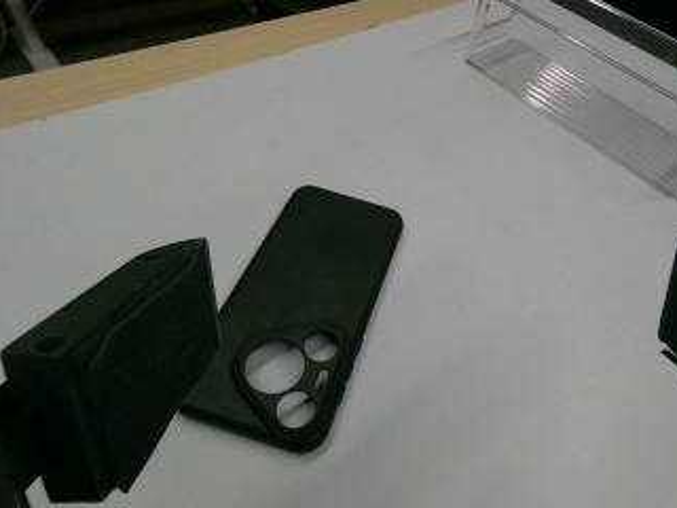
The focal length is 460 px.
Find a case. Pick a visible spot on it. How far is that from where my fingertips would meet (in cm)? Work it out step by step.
Where the fingertips would meet: pixel (452, 280), depth ≈ 11.2 cm
Case: pixel (303, 297), depth ≈ 25.7 cm
Ahead = object depth − fingertip depth = 25.7 − 11.2 = 14.5 cm
Right of the fingertips ≈ -6.9 cm
Down from the fingertips ≈ 1.8 cm
Straight-line distance = √(ahead² + right² + down²) = √(14.5² + (-6.9)² + 1.8²) = 16.2 cm
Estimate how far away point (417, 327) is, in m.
0.268
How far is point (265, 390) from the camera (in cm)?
22.9
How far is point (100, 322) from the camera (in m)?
0.061
